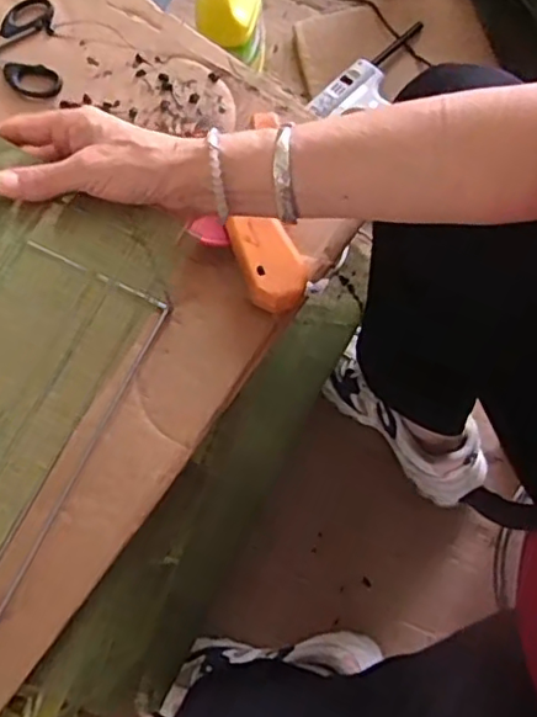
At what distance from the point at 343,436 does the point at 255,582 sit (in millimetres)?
189

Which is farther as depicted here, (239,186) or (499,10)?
(499,10)

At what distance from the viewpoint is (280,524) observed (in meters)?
0.833

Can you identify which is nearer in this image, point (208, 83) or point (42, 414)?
point (42, 414)

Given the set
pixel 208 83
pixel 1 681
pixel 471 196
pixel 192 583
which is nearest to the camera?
pixel 471 196

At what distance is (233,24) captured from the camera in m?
0.813

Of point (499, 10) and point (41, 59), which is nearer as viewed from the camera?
point (41, 59)

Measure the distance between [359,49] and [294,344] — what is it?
1.492 ft

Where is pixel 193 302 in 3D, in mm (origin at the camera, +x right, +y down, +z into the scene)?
(-57, -44, 551)

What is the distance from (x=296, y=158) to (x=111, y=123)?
11.2 cm

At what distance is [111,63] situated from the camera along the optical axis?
0.605 meters

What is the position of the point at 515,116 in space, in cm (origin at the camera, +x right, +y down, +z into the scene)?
(13.5, -13.2, 36.9)

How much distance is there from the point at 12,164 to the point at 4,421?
0.154 m

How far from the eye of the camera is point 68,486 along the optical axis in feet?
1.722

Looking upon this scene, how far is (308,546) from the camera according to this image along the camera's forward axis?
831 millimetres

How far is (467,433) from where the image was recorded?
29.47 inches

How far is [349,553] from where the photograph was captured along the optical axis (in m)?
0.830

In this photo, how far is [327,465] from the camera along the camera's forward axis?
84.2cm

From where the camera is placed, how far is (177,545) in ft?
2.653

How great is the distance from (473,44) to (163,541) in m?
0.779

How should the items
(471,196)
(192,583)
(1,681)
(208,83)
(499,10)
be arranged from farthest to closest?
(499,10) → (192,583) → (208,83) → (1,681) → (471,196)

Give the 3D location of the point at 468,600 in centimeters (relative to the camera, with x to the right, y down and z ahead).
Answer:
(22.5, 26.9, 80.6)

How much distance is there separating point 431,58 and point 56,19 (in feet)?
1.850
